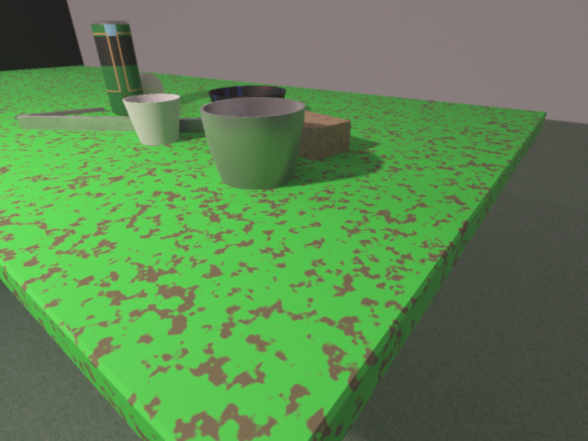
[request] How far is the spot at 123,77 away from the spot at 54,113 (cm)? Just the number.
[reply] 13.7
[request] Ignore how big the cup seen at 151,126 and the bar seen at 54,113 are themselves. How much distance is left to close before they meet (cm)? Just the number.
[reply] 21.8
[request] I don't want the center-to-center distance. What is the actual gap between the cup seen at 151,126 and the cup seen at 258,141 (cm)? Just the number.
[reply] 10.7
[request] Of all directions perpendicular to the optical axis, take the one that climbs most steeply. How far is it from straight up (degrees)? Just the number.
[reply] 28
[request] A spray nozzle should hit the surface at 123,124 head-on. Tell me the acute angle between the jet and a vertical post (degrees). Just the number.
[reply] 90
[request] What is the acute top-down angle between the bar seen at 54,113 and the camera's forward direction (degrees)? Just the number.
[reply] 60
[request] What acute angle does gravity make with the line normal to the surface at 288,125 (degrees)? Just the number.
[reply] 86
